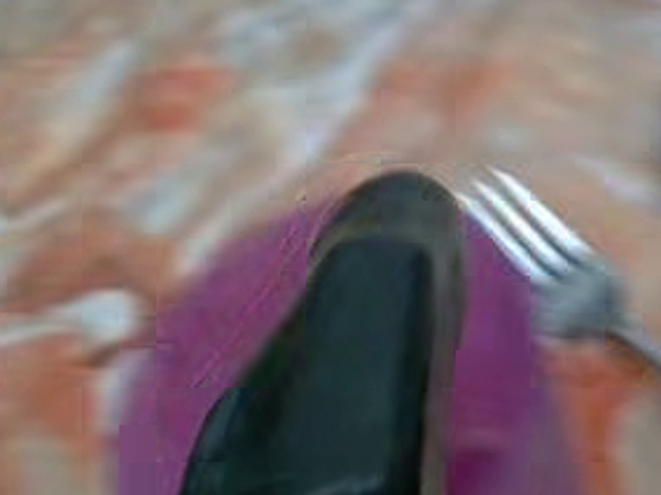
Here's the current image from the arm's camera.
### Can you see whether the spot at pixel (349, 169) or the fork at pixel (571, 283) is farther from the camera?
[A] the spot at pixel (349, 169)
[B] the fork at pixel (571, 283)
A

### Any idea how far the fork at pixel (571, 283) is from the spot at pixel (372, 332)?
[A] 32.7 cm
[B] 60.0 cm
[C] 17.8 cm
C

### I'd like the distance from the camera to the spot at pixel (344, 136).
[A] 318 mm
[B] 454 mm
A

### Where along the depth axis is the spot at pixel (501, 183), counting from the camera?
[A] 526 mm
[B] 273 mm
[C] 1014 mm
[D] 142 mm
B

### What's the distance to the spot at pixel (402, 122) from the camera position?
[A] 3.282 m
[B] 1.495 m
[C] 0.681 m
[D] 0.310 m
D

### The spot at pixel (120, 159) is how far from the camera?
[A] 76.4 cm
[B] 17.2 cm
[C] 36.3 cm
C

